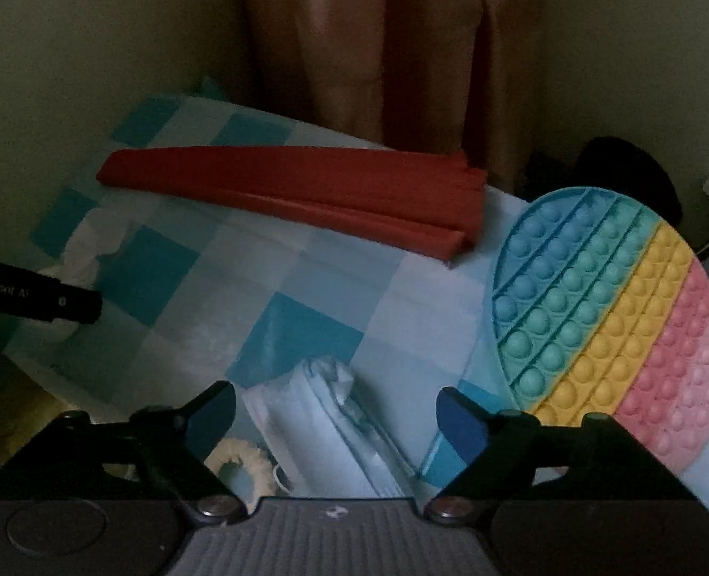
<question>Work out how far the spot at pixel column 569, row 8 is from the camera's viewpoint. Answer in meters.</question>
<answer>The camera is 0.550 meters from the spot at pixel column 569, row 8.</answer>
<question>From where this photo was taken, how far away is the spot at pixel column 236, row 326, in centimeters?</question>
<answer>Approximately 20.1 centimeters.</answer>
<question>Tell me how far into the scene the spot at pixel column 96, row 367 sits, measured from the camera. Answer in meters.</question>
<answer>Its depth is about 0.192 meters.</answer>
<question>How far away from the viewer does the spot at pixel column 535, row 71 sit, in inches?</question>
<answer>Its depth is about 23.9 inches.</answer>
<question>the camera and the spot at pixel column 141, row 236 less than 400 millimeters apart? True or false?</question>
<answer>True</answer>
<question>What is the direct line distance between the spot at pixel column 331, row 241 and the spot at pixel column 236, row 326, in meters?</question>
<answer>Roughly 0.070 meters in a straight line.</answer>
